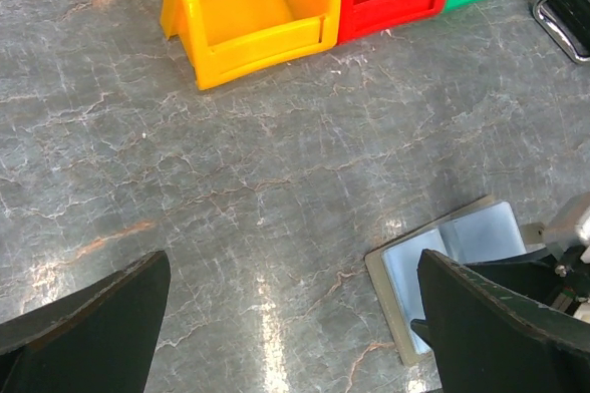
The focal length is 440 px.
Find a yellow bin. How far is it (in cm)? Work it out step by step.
Location: (278, 9)
Endpoints: (163, 27), (337, 27)
Size in pixels = 337 - 163 = 174 px
True size ~ 13.0 cm
Distance = focal length * true size / size in pixels = 440 * 13.0 / 174 = 32.9 cm
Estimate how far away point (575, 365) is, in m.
0.066
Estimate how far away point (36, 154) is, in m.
0.285
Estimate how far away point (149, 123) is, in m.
0.315
